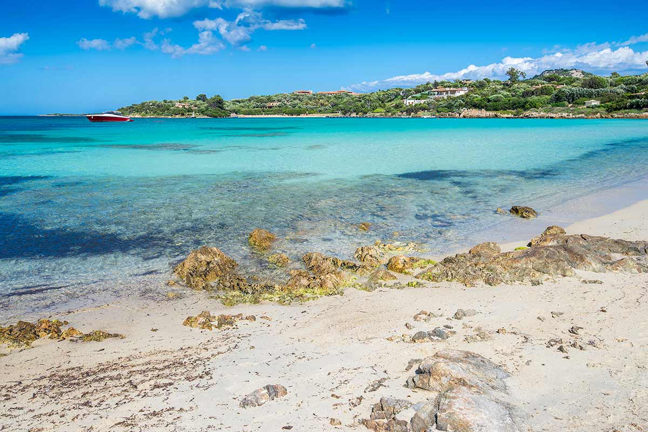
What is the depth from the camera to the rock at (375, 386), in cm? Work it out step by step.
Opposite edges: (365, 392), (386, 378)
Real span across the view ≈ 29.6 cm
Span in pixels = sqrt((386 - 365)^2 + (392 - 378)^2) = 25 px
Focal length ≈ 440 px
Distance = focal length * real span / span in pixels = 440 * 29.6 / 25 = 521.0 cm
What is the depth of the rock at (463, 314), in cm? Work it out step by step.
Opposite edges: (453, 314), (475, 314)
Real span across the view ≈ 35.1 cm
Span in pixels = 475 - 453 = 22 px
Distance = focal length * real span / span in pixels = 440 * 35.1 / 22 = 702.0 cm
